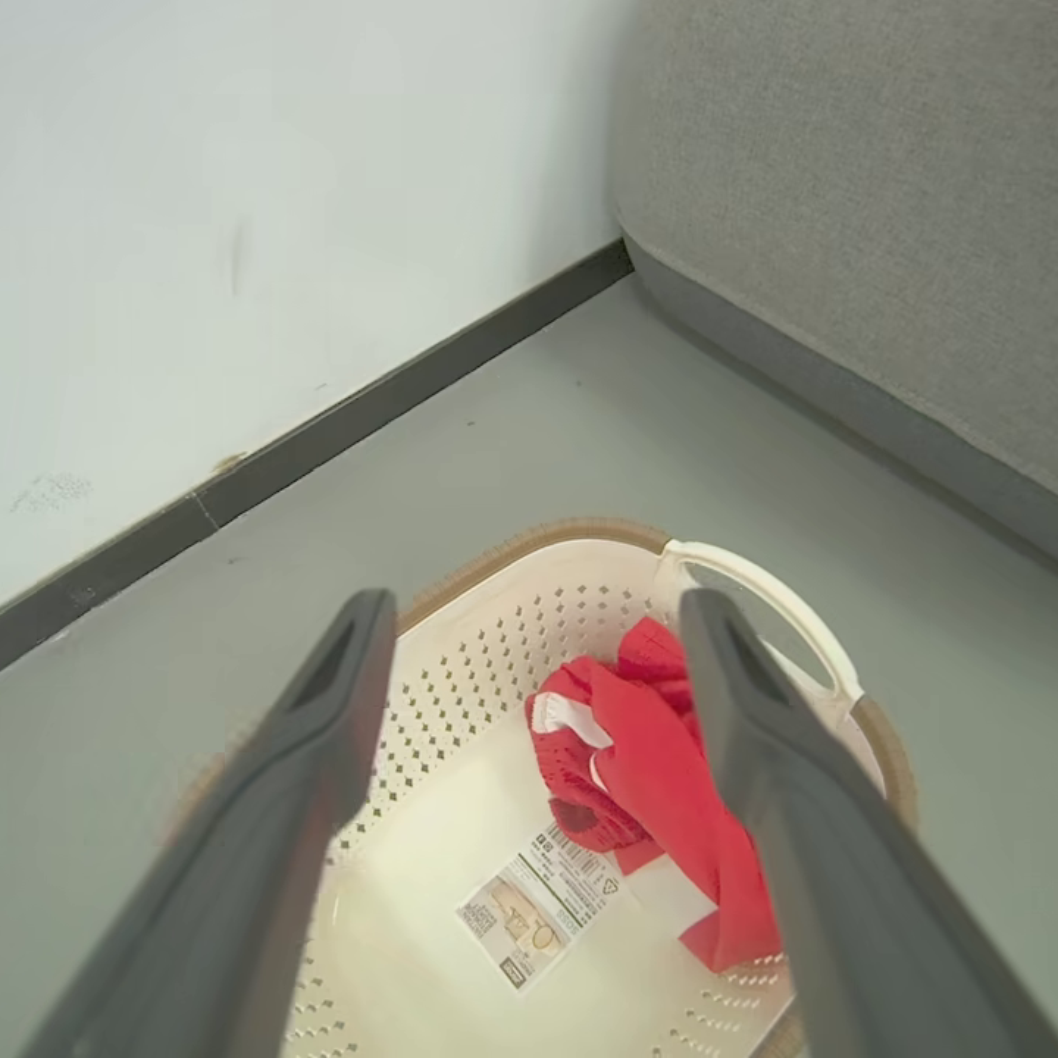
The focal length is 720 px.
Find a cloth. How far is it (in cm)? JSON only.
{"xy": [635, 803], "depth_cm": 33.0}
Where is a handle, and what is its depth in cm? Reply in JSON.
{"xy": [688, 553], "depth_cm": 36.1}
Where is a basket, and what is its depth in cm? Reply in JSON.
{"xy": [407, 994], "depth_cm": 38.0}
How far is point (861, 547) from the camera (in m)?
0.549
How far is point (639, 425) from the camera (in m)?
0.627
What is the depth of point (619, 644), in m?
0.425
